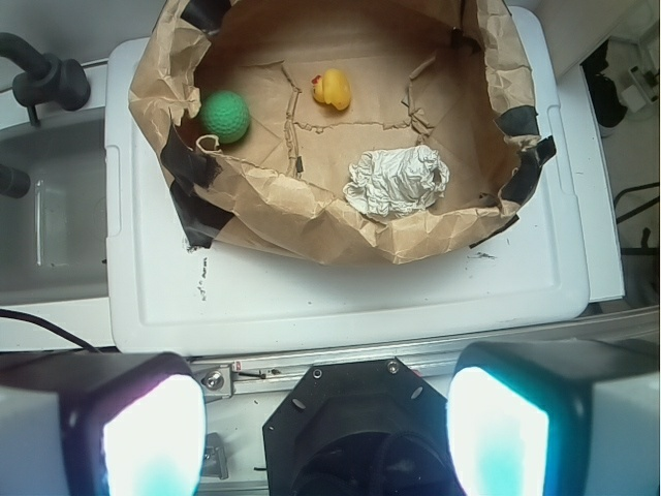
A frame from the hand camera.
[request] the depth at pixel (436, 239)? Reply in plain English.
[reply] Somewhere near 199 millimeters.
[request] The white tray at (341, 300) — depth? Reply in plain English.
[reply] Somewhere near 288 millimeters.
[request] in the picture how much farther away pixel (395, 98) is than pixel (510, 122)
Reply in plain English.
[reply] I'd say 103 millimeters.
[request] What distance is pixel (493, 322) from the camera at? Reply in plain English.
[reply] Around 284 millimeters.
[request] Compute the norm of the vector from the white tray at (341, 300) to pixel (493, 322). Reply in plain English.
[reply] The distance is about 131 millimeters.
